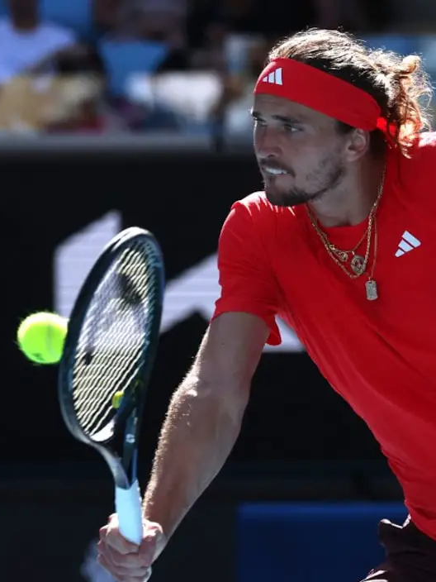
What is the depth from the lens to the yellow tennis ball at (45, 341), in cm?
659.8
